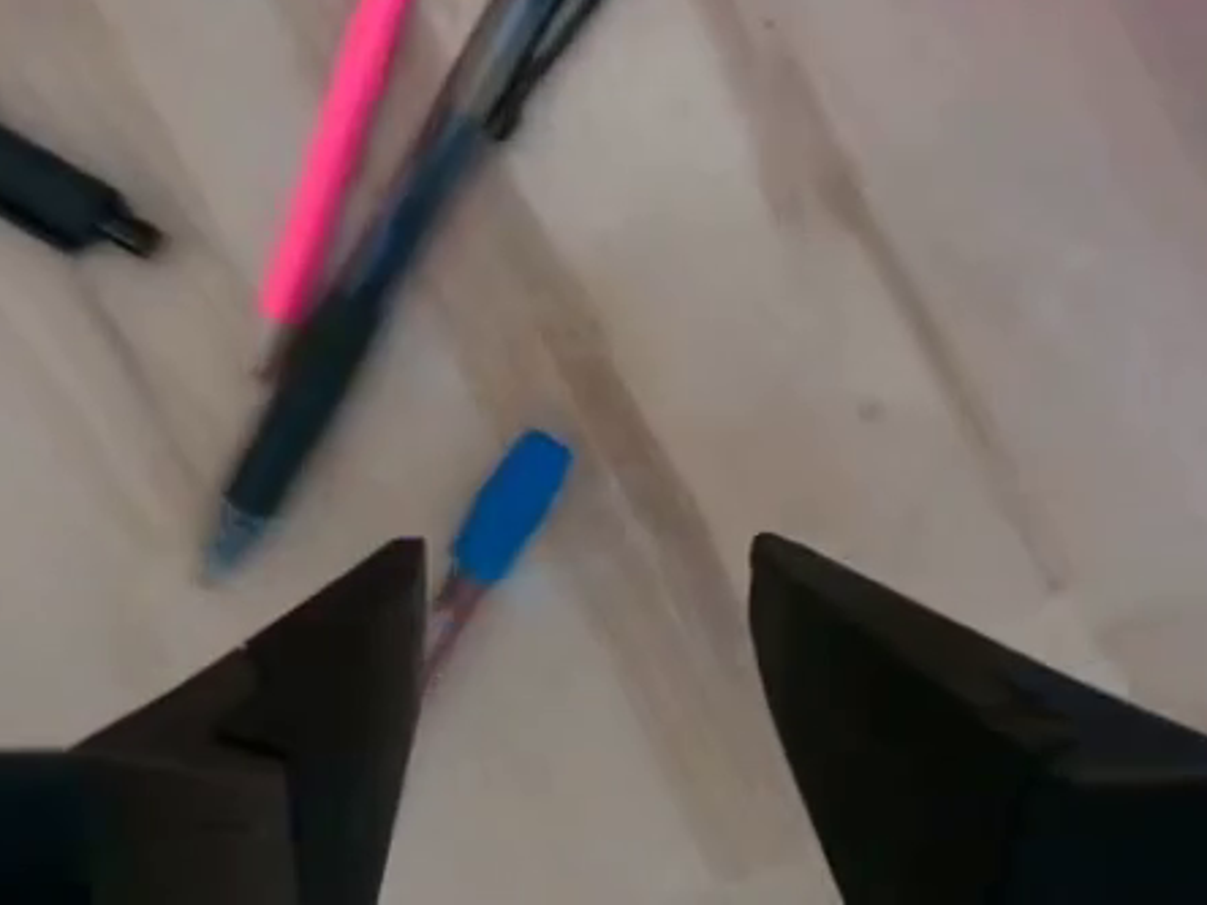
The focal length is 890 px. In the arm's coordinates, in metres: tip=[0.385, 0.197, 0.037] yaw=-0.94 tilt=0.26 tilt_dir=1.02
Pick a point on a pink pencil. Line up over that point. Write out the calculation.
Pink pencil: pixel (341, 131)
Where the gripper would land: (591, 514)
Error right in the picture: about -0.038 m
Error up in the picture: about 0.059 m
Picture right, in the arm's axes = (cos(yaw), sin(yaw)) = (cos(-0.94), sin(-0.94)) = (0.590, -0.808)
Picture up, in the arm's axes = (-sin(yaw), cos(yaw)) = (0.808, 0.590)
Move = error right * picture right + error up * picture up = -0.038 * (0.590, -0.808) + 0.059 * (0.808, 0.590) = (0.025, 0.066) m
Goal = tip + move = (0.385, 0.197) + (0.025, 0.066) = (0.410, 0.263) m
Length of the move = sqrt(0.025^2 + 0.066^2) = 0.071 m
Lined up before the move (within 0.02 m)? 0.071 >= 0.02, so no
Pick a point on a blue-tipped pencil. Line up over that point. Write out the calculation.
Blue-tipped pencil: pixel (512, 504)
Where the gripper would land: (591, 514)
Error right in the picture: about -0.012 m
Error up in the picture: about 0.002 m
Picture right, in the arm's axes = (cos(yaw), sin(yaw)) = (cos(-0.94), sin(-0.94)) = (0.590, -0.808)
Picture up, in the arm's axes = (-sin(yaw), cos(yaw)) = (0.808, 0.590)
Move = error right * picture right + error up * picture up = -0.012 * (0.590, -0.808) + 0.002 * (0.808, 0.590) = (-0.005, 0.011) m
Goal = tip + move = (0.385, 0.197) + (-0.005, 0.011) = (0.380, 0.208) m
Length of the move = sqrt((-0.005)^2 + 0.011^2) = 0.012 m
Lined up before the move (within 0.02 m)? 0.012 < 0.02, so yes
